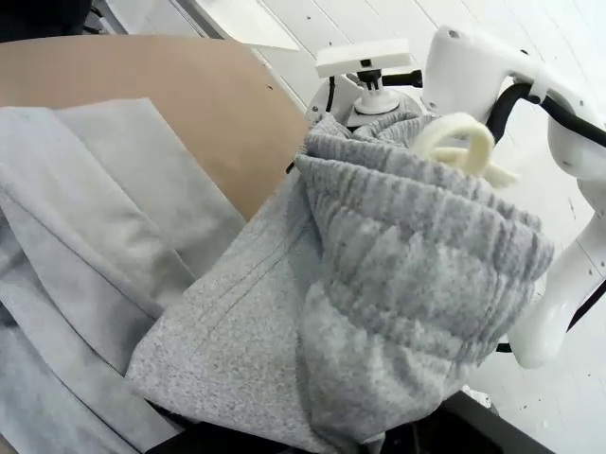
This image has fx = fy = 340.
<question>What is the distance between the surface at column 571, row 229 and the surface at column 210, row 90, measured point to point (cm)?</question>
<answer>189.0 centimetres</answer>
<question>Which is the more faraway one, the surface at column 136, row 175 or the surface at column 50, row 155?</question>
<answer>the surface at column 136, row 175</answer>
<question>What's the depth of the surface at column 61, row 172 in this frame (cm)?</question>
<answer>21.6 centimetres</answer>
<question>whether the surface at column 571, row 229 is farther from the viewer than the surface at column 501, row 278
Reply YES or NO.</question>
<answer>YES</answer>
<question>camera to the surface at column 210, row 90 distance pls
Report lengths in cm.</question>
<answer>45.8 centimetres</answer>
